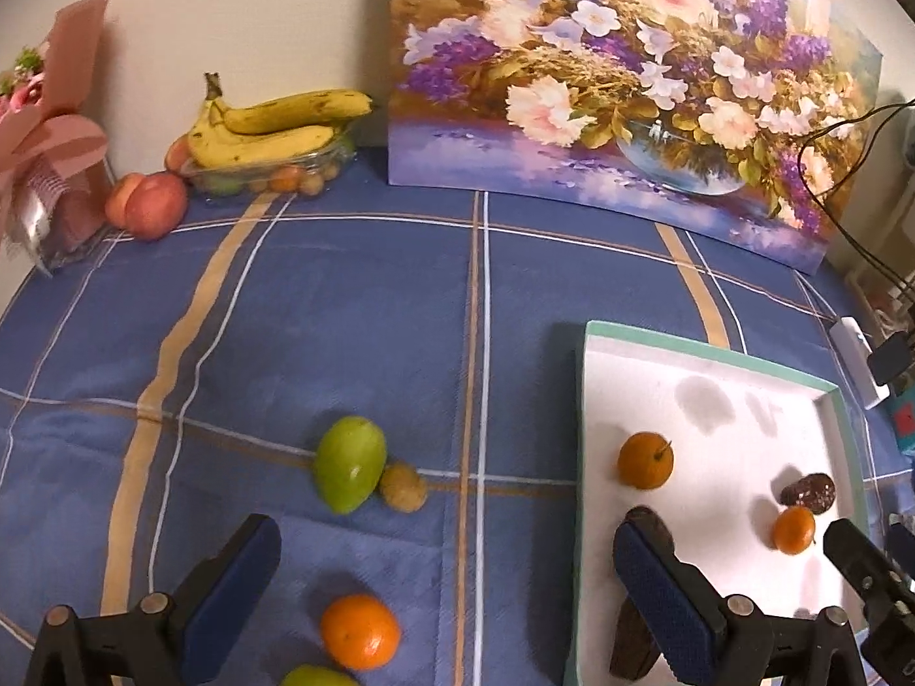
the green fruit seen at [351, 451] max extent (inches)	2.0
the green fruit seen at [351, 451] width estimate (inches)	1.4
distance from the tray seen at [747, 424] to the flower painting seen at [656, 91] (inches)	12.3
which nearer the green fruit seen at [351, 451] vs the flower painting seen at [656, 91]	green fruit
